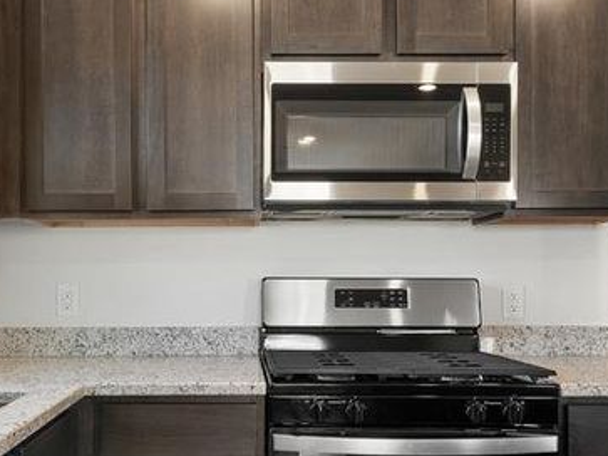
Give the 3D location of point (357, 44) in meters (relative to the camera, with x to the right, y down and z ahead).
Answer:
(0.16, -0.57, 2.43)

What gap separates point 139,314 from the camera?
8.81ft

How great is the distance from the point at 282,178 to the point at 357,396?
0.73 m

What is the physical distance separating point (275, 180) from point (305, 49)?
43 centimetres

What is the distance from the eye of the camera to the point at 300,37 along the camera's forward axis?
2.42 m

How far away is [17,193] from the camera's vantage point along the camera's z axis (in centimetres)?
235

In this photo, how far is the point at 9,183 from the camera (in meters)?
2.35

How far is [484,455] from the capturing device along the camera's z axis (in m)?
2.02

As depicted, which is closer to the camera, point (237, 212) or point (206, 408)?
point (206, 408)

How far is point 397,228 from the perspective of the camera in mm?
2786

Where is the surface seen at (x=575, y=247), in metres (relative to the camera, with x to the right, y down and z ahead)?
(0.99, 0.08, 2.85)

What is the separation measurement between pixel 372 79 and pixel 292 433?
112 centimetres

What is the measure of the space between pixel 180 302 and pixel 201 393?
28.6 inches

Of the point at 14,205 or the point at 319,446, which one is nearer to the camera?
the point at 319,446

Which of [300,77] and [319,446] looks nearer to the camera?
[319,446]

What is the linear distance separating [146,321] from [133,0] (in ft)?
3.60

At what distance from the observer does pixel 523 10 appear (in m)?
2.53

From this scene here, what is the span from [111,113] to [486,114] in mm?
1185

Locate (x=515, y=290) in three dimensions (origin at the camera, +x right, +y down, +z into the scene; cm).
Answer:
(77, 24, 281)

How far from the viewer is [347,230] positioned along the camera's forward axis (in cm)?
277

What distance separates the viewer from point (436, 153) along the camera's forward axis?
243 centimetres
